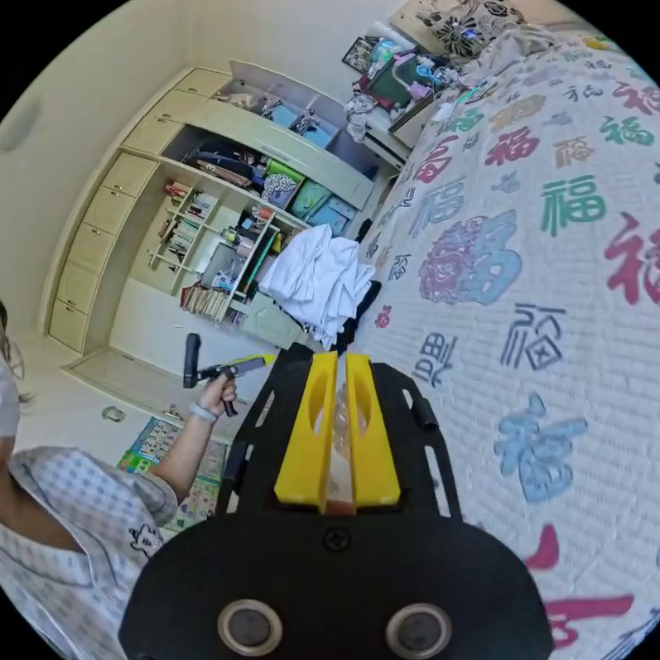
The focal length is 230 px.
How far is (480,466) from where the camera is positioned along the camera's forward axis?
0.434 feet

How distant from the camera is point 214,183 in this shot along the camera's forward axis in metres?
1.78

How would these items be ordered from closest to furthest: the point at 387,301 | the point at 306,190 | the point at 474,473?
1. the point at 474,473
2. the point at 387,301
3. the point at 306,190

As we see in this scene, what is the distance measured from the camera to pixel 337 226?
2.15 meters

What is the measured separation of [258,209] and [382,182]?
4.069ft

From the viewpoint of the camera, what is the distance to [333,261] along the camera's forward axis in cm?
42.1

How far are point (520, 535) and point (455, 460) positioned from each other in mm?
82

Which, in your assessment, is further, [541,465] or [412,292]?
[412,292]

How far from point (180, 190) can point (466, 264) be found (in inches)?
107.53

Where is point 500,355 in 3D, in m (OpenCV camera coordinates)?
(0.150, 0.018, 0.172)

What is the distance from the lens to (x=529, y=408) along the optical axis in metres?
0.12

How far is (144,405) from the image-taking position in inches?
59.06

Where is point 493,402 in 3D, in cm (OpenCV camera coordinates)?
(13.4, 5.5, 15.7)

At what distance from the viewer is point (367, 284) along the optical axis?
17.26 inches

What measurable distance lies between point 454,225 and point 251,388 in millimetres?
2536

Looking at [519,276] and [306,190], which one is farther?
[306,190]

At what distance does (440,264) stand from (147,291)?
2745mm

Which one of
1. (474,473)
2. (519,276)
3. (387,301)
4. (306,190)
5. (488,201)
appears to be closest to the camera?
(474,473)

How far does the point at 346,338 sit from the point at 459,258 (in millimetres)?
250

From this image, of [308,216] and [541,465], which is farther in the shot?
[308,216]

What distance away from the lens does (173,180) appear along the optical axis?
1.85 m

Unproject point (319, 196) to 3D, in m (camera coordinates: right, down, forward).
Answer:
(-0.107, -1.220, 1.982)

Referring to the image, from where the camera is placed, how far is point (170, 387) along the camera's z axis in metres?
1.99
